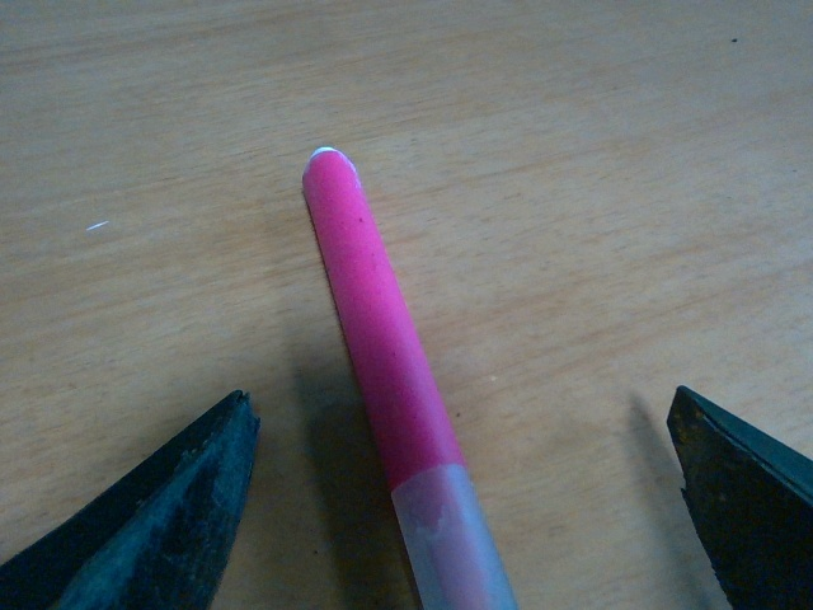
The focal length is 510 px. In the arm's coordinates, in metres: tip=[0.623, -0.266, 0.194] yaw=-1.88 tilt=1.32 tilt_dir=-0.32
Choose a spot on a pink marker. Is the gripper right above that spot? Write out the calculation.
Pink marker: pixel (380, 331)
Going straight down, the gripper lands at: (450, 418)
Error right in the image ≈ -0.015 m
Error up in the image ≈ 0.019 m
Image right, in the arm's axes = (cos(yaw), sin(yaw)) = (cos(-1.88), sin(-1.88)) = (-0.304, -0.953)
Image up, in the arm's axes = (-sin(yaw), cos(yaw)) = (0.953, -0.304)
Move = error right × image right + error up × image up = -0.015 × (-0.304, -0.953) + 0.019 × (0.953, -0.304) = (0.023, 0.009) m
Goal = tip + move = (0.623, -0.266) + (0.023, 0.009) = (0.646, -0.257) m
Length of the move = √(0.023² + 0.009²) = 0.025 m
Lined up (within 0.02 m)? 0.025 ≥ 0.02, so no
